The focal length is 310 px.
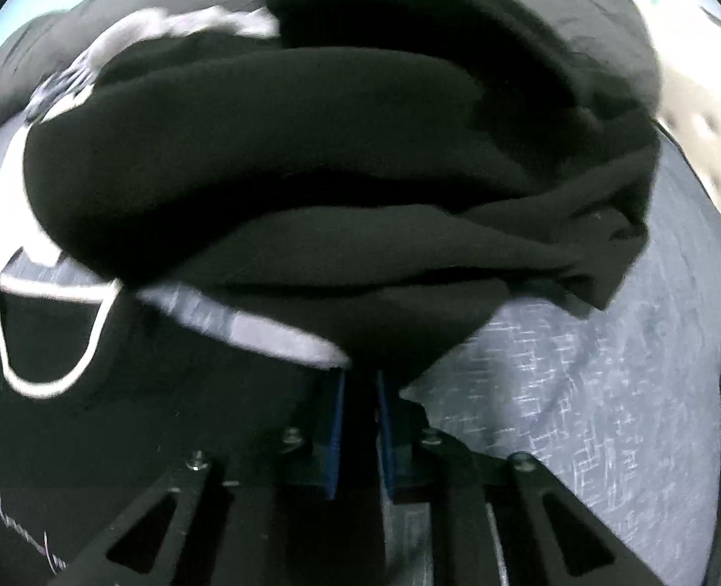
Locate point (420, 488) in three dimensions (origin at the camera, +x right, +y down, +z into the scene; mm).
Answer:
(15, 49, 64)

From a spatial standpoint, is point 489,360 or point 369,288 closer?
point 369,288

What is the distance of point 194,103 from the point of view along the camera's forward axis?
0.07m

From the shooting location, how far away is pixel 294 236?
10.0 cm

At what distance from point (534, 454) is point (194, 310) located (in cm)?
19.5

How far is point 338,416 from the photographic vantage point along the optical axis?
0.09 meters

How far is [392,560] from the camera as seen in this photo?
0.10 meters

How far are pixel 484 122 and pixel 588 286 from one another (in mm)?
106

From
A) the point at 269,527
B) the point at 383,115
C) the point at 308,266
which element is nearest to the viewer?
the point at 269,527

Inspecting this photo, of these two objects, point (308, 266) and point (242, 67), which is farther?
point (308, 266)

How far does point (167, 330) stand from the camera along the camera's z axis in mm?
136

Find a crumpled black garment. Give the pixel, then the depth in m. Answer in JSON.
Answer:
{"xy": [341, 156], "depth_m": 0.088}

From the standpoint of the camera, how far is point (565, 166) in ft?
0.35

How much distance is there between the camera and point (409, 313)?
0.11 metres

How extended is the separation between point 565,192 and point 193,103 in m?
0.14

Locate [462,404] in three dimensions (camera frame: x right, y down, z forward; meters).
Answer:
(0.050, 0.054, 0.138)

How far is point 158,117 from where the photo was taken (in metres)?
0.07

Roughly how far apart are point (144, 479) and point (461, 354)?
0.558ft
